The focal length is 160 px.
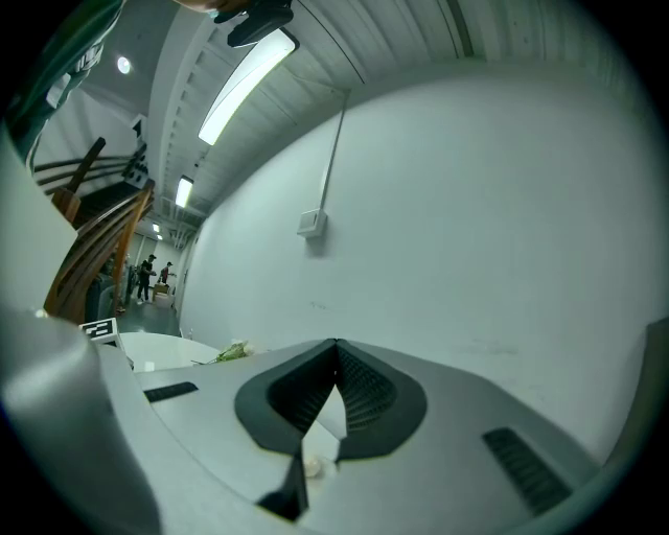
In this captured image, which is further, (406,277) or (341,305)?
(341,305)

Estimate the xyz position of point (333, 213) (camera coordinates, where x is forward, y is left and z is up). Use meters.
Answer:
(0.508, 0.006, 0.169)

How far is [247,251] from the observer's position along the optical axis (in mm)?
830

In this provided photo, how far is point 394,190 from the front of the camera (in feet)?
1.316

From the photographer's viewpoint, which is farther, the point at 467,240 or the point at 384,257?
the point at 384,257

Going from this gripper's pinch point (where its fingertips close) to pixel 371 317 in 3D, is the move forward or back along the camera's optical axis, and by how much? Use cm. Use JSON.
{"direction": "forward", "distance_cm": 24.0}

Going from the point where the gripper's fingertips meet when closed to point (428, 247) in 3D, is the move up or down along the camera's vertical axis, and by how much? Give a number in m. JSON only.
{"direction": "up", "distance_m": 0.091}

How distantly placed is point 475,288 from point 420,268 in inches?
4.65

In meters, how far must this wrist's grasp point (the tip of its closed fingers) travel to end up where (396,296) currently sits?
0.263

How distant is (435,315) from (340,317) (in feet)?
0.732

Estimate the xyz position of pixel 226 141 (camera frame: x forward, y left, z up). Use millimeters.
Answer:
(1309, 1257, 1412)

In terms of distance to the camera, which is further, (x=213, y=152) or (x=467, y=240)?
(x=213, y=152)

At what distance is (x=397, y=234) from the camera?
365 millimetres

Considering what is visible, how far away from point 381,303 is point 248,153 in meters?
2.156

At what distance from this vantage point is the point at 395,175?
1.354ft

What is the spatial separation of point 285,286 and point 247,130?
1767 mm

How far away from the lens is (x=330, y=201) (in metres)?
0.535

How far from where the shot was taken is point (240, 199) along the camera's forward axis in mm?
1281

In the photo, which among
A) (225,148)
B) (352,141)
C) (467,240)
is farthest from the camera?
(225,148)

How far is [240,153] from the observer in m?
1.496

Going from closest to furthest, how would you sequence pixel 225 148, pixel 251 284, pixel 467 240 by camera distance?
pixel 467 240 → pixel 251 284 → pixel 225 148

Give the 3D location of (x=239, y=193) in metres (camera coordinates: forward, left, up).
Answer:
(1.383, 0.980, 0.722)

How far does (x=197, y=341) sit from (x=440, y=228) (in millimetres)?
1950

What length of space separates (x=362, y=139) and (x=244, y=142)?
163.0cm

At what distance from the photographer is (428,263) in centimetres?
30.8

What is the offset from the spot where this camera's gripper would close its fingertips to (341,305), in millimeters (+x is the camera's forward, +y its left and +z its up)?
(293, -21, -54)

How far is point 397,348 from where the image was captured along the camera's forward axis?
29.4 centimetres
